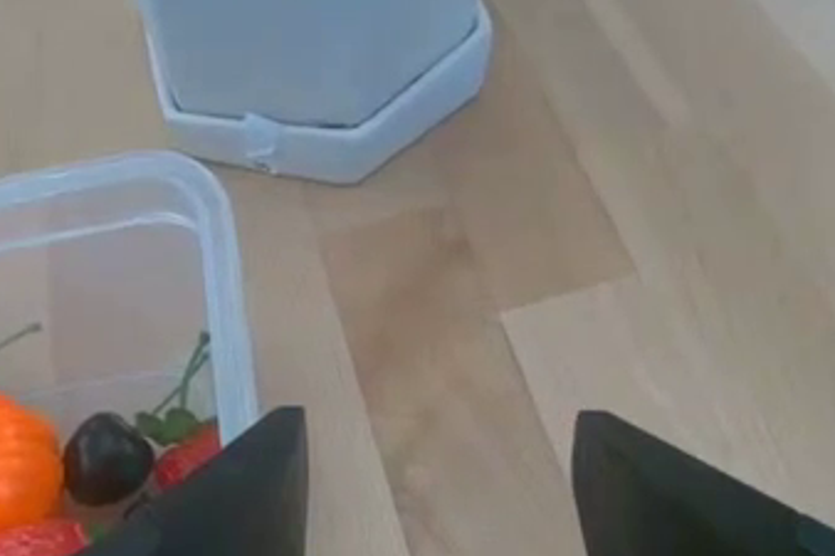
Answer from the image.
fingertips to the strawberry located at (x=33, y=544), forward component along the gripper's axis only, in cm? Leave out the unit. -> 6.0
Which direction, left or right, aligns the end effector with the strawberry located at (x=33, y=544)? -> left
